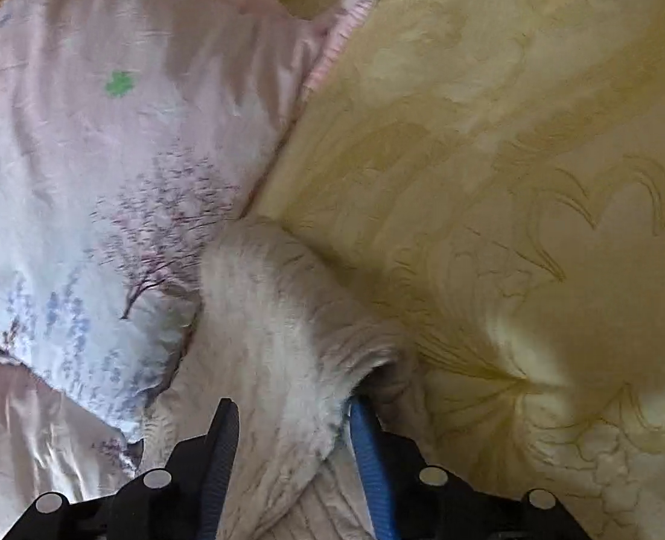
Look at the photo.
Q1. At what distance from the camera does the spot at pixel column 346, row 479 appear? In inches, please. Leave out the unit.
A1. 4.9

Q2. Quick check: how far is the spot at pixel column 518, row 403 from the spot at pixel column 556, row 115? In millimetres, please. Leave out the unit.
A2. 100

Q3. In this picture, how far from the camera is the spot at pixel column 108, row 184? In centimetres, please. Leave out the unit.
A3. 22.6

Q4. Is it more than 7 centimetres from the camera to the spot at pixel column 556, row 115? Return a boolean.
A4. True

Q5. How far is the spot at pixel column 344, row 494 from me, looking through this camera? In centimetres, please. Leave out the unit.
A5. 12.2

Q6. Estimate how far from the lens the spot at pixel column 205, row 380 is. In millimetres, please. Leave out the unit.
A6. 236

